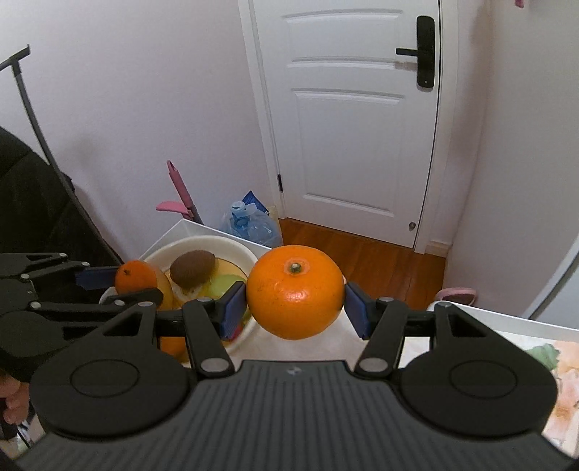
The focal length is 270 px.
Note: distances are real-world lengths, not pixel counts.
[request] how far is it pixel (212, 396) to pixel (453, 294)
No need to be exact.
[reply] It's about 68 centimeters.
[request] the depth at pixel (425, 232)? No need to be exact.
[reply] 122 centimeters from the camera.
[request] I need to know which of pixel (393, 247) and pixel (247, 246) is farther from the camera.
[reply] Farther: pixel (393, 247)
